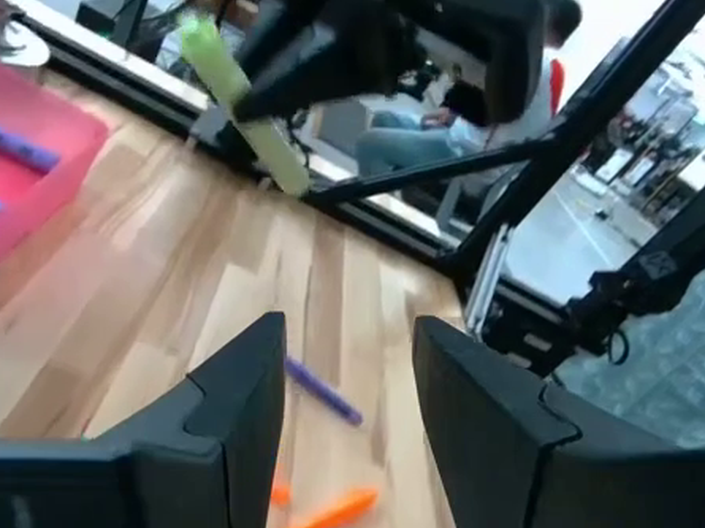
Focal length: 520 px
> How far must you still advance to be level with the purple marker seen at column 40, row 159? Roughly is fine.
0.37 meters
> The purple marker seen at column 40, row 159, left or right of the fingertips, and how much? Roughly is fine.
0.26 meters left
